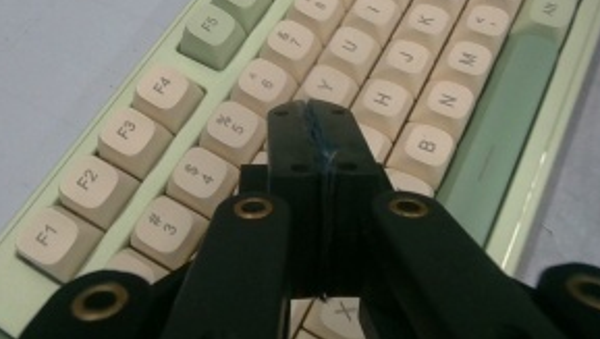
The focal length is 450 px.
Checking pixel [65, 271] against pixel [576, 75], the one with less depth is pixel [65, 271].
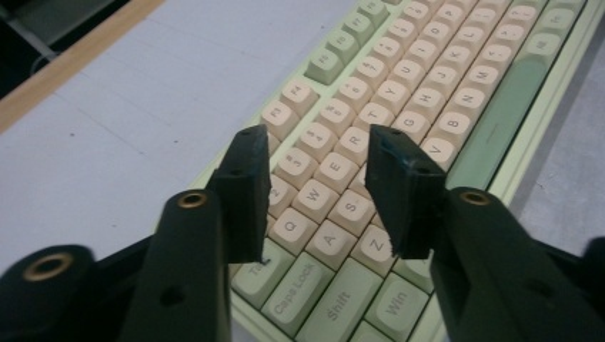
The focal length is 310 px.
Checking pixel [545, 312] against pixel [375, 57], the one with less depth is pixel [545, 312].
